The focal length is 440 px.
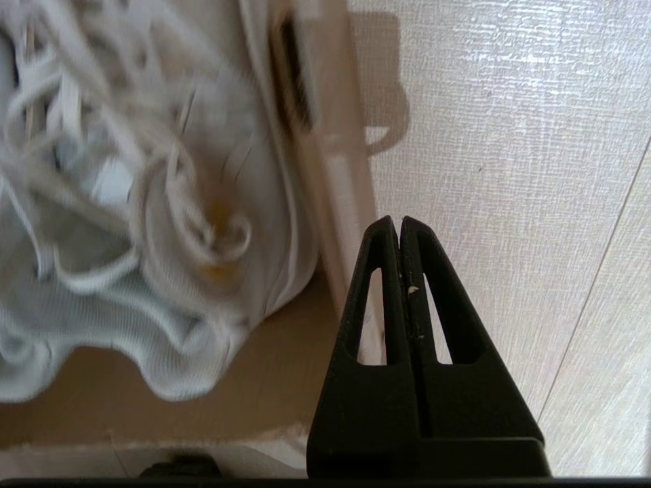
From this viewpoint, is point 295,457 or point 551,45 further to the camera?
point 295,457

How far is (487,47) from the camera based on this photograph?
21.0cm

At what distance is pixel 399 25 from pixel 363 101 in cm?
4.1

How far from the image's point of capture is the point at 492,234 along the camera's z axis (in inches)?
10.47

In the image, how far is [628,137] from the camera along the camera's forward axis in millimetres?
223

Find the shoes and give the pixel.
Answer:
(95, 203)

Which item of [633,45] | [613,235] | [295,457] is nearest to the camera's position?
[633,45]

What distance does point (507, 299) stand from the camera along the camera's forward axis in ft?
0.959

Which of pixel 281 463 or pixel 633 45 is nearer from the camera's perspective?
pixel 633 45

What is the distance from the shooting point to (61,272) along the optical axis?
0.559ft

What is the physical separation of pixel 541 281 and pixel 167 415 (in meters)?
0.235

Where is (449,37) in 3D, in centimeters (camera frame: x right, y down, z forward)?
(6.1, -10.1, 21.0)

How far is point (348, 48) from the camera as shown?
0.213 meters

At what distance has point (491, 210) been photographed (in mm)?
257

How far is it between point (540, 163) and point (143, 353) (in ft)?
0.723

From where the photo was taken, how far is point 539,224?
10.15 inches

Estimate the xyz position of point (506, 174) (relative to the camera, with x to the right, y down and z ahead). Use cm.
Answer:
(10.4, -4.0, 24.4)

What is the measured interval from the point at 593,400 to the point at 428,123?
270 millimetres
